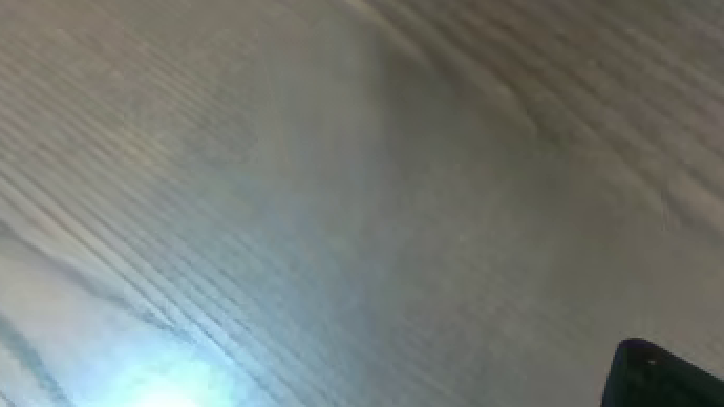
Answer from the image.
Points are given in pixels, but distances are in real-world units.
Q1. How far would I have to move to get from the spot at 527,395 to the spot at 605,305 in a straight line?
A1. about 0.057 meters

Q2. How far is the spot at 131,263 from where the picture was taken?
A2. about 0.343 meters

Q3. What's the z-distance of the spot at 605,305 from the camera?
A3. about 0.353 meters

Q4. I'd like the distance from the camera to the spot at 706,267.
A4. about 0.355 meters

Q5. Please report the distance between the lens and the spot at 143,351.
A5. about 0.342 meters

